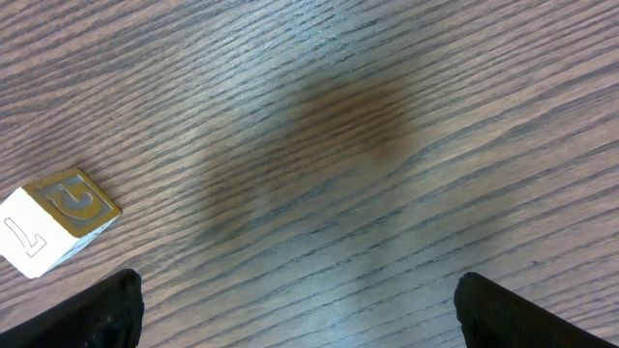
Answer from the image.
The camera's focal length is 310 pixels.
Prompt: Next, the distance between point (138, 39) and point (423, 292). Measure in inches.
Response: 7.2

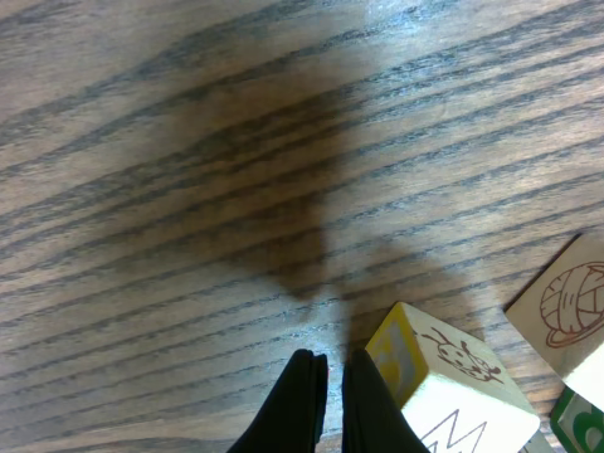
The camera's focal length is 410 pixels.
Prompt: Next, the distance between point (559, 381) and point (303, 55). Measure in inches.
Response: 4.7

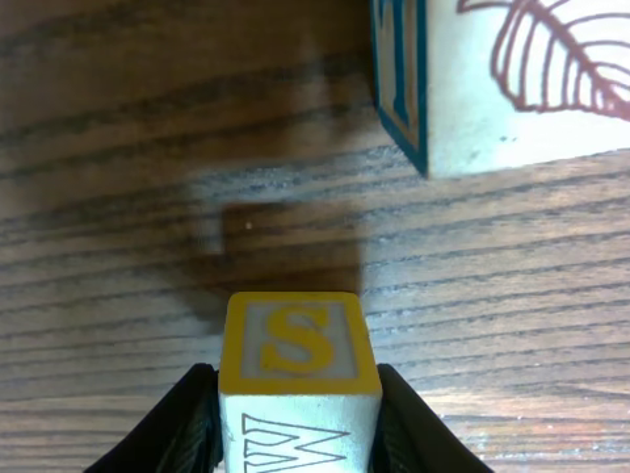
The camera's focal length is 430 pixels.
Prompt: Next, the distance between point (222, 197) and point (124, 297). Measure in inches.
Response: 1.4

